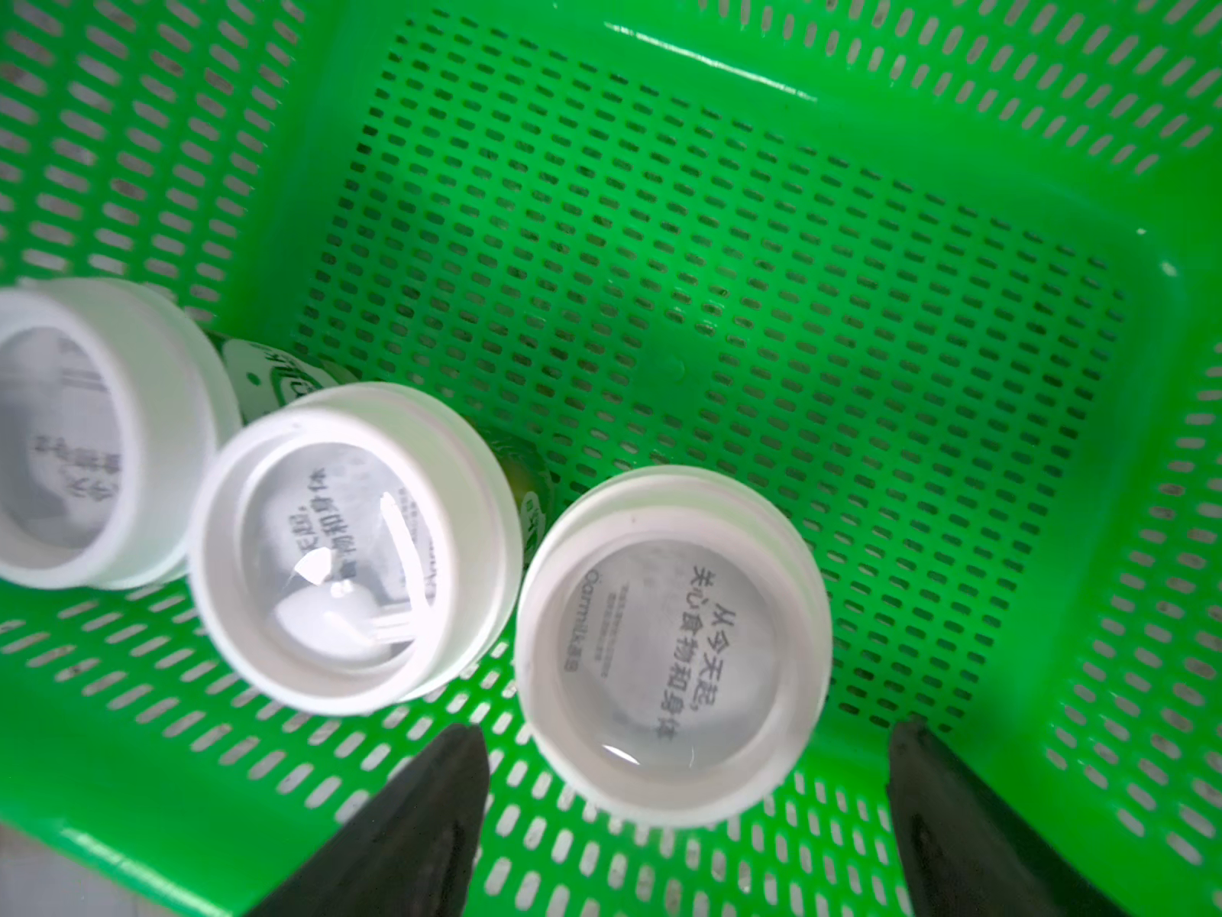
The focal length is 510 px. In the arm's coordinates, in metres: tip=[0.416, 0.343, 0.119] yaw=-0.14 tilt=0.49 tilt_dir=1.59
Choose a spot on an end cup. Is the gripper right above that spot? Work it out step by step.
End cup: at (672, 643)
Going straight down, the gripper lands at: (696, 705)
Offset right in the image ≈ -0.006 m
Offset up in the image ≈ 0.012 m
Image right, in the arm's axes = (cos(yaw), sin(yaw)) = (cos(-0.14), sin(-0.14)) = (0.990, -0.140)
Image up, in the arm's axes = (-sin(yaw), cos(yaw)) = (0.140, 0.990)
Move = offset right × image right + offset up × image up = -0.006 × (0.990, -0.140) + 0.012 × (0.140, 0.990) = (-0.004, 0.013) m
New position = tip + move = (0.416, 0.343) + (-0.004, 0.013) = (0.412, 0.356) m
Length of the move = √((-0.004)² + 0.013²) = 0.014 m
Lined up (within 0.02 m)? 0.014 < 0.02, so yes
